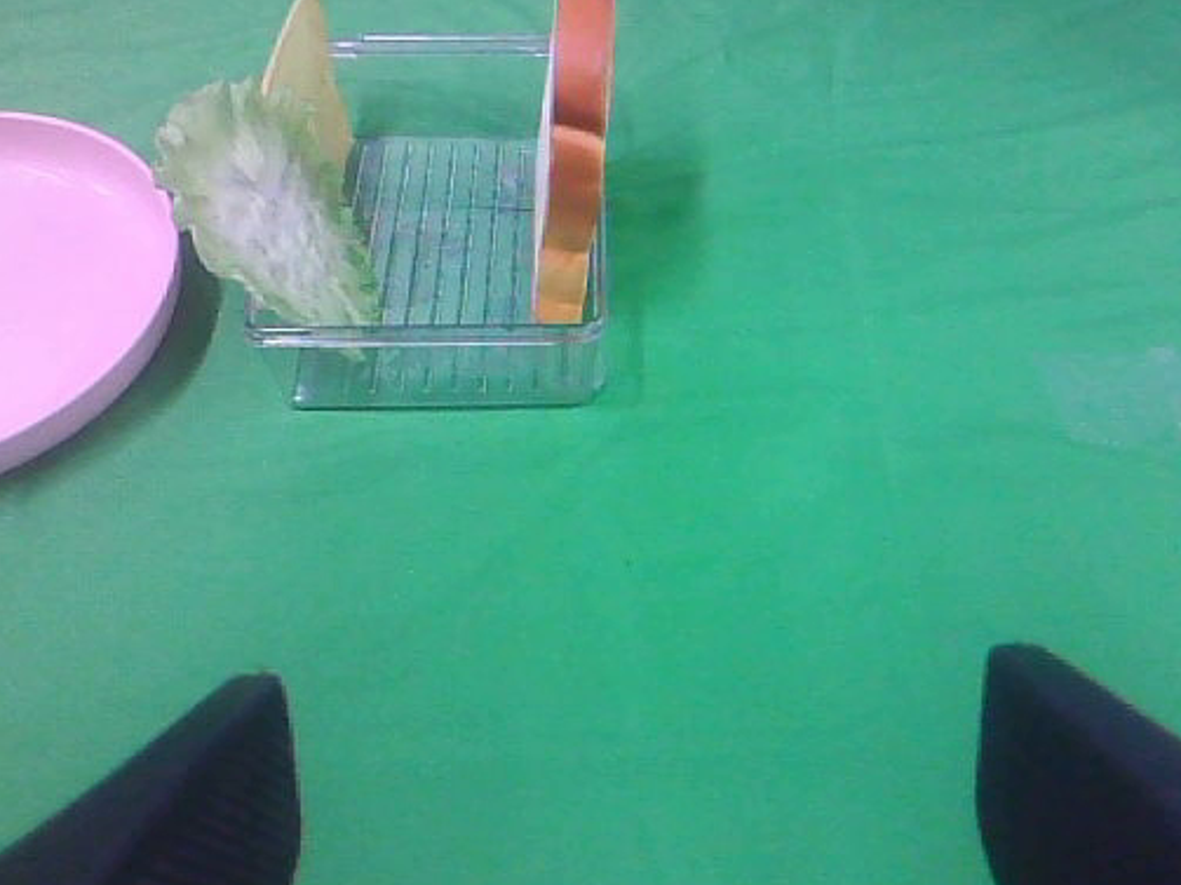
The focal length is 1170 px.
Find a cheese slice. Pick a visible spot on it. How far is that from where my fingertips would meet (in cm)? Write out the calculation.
Where the fingertips would meet: pixel (621, 741), depth ≈ 12.0 cm
Cheese slice: pixel (581, 62), depth ≈ 39.9 cm
Ahead = object depth - fingertip depth = 39.9 - 12.0 = 27.9 cm
Right of the fingertips ≈ -1.3 cm
Down from the fingertips ≈ -15.8 cm
Total distance = sqrt(ahead^2 + right^2 + down^2) = sqrt(27.9^2 + (-1.3)^2 + (-15.8)^2) = 32.1 cm
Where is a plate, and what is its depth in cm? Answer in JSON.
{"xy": [22, 233], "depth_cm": 50.5}
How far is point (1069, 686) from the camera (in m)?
0.107
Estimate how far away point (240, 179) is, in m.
0.432
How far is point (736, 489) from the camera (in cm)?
43.2
